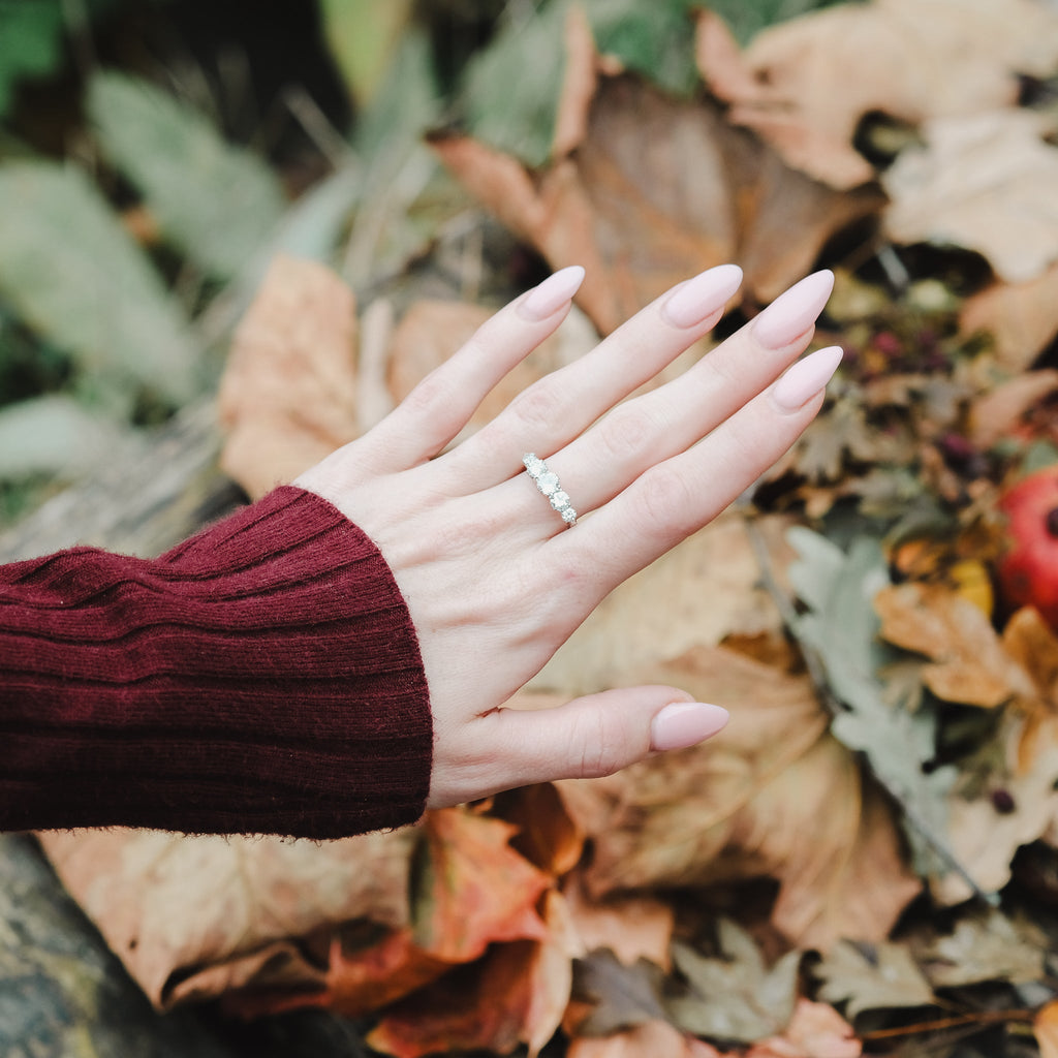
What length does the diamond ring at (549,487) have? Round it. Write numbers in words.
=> two centimetres
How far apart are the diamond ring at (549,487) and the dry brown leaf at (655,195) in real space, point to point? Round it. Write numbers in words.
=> ten centimetres
